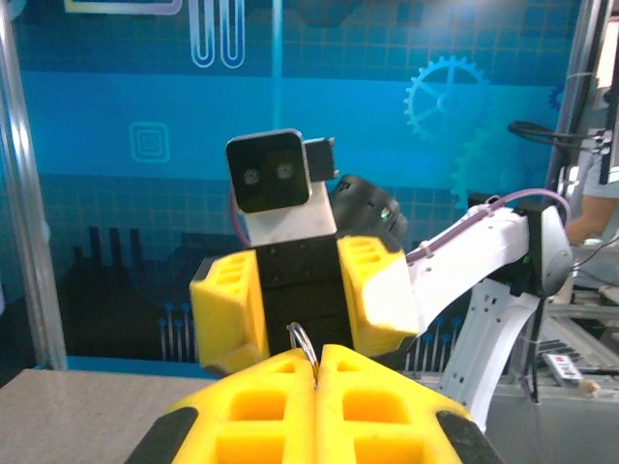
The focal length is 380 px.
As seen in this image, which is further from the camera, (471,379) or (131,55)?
(131,55)

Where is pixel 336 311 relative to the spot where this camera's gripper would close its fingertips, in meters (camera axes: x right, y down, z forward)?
(0.013, 0.008, 0.107)

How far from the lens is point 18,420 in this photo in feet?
2.14

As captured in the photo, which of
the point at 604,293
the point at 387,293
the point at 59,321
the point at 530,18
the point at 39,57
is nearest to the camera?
the point at 387,293

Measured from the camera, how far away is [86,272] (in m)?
0.80

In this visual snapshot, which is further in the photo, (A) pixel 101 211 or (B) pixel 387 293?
(A) pixel 101 211

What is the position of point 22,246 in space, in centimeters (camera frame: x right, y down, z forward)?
(-57.8, 2.9, 75.1)

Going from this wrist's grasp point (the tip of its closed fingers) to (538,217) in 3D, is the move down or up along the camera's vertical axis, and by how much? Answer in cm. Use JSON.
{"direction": "up", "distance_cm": 4.8}

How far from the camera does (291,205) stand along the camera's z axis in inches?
8.16

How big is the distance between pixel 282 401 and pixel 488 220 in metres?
0.38

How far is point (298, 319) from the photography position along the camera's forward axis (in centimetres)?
20.0

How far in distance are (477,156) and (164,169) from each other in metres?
0.59

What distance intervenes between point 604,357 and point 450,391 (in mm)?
696

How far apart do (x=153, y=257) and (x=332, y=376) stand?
781mm

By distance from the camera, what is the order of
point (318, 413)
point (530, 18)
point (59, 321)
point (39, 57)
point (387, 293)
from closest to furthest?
point (318, 413)
point (387, 293)
point (530, 18)
point (39, 57)
point (59, 321)

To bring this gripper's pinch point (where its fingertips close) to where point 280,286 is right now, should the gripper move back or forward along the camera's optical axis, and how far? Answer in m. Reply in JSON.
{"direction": "forward", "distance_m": 0.109}

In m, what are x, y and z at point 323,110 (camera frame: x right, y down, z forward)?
(0.026, -0.220, 0.686)

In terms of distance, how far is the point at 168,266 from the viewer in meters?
0.79

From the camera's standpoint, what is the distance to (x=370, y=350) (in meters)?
0.15

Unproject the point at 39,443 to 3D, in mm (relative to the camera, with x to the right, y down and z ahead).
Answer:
(-438, 344, 605)

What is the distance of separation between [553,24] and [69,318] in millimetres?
1115

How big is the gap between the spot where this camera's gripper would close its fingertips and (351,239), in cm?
9.7

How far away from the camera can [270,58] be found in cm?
66.6

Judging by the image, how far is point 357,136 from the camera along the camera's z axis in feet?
2.29

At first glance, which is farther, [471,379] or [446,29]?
[446,29]

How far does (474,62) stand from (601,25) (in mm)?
192

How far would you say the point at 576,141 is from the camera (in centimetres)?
53.4
